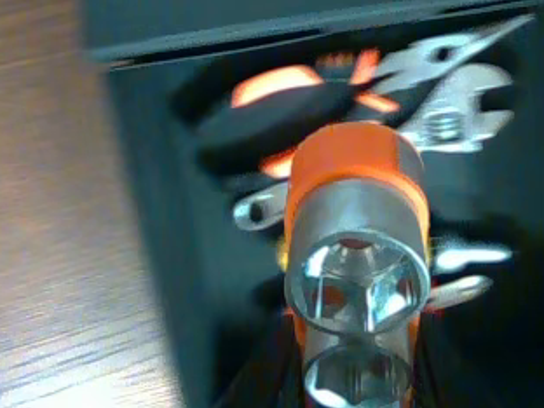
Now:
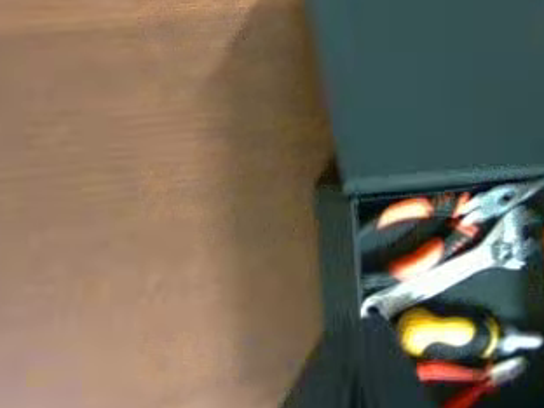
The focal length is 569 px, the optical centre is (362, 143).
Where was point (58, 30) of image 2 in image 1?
out of view
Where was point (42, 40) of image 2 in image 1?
out of view
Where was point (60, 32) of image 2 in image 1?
out of view
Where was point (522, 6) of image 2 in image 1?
out of view
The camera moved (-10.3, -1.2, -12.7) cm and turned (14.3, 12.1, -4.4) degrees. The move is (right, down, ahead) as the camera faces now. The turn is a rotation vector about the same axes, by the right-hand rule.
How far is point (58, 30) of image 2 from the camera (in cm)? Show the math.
Match in image 1: out of view, so can't triangulate
Depth by eye ≈ 33.7 cm
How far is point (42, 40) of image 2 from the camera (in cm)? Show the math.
Match in image 1: out of view, so can't triangulate
Depth by eye ≈ 33.5 cm
